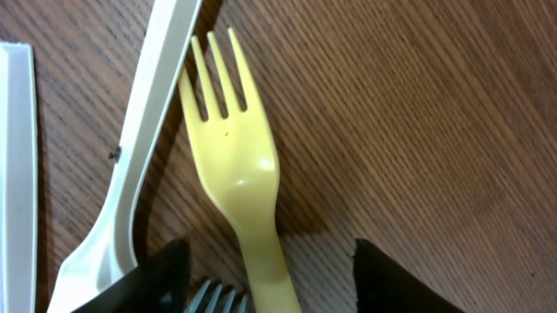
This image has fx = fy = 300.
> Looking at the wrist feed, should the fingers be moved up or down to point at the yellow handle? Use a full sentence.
From the wrist cam's viewpoint, getting the tool on the yellow handle means going down.
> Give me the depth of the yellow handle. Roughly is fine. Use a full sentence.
Measured from the camera, the yellow handle is 10 centimeters away.
